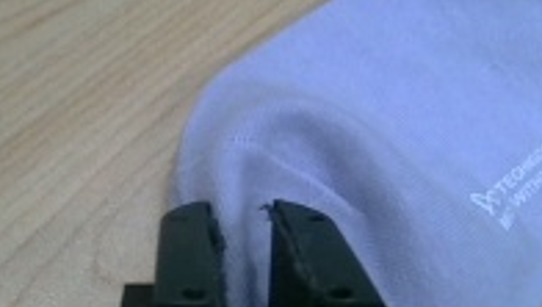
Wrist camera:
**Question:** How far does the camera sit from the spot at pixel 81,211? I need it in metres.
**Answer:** 0.120 metres

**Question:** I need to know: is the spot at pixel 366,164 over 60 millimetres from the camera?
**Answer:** yes

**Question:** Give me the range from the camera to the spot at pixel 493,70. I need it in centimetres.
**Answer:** 15.7 centimetres

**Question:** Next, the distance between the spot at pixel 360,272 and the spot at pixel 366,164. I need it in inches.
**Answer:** 1.6 inches

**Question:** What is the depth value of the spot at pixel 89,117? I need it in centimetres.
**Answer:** 13.0 centimetres

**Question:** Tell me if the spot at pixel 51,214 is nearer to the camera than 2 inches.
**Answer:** no

